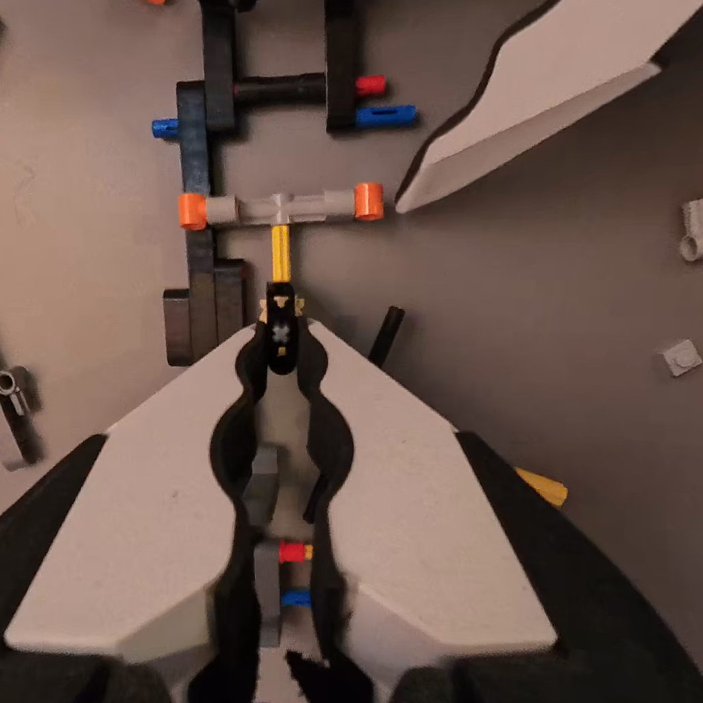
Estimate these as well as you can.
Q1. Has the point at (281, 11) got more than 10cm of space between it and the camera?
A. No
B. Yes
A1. B.

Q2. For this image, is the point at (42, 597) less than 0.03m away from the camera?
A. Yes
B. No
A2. B.

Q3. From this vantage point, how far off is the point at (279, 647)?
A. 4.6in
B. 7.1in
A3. B.

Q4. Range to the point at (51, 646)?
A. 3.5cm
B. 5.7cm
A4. B.

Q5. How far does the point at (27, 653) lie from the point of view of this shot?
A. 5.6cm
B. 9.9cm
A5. A.

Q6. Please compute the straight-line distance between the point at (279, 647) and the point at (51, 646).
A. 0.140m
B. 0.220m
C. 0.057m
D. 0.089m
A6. A.

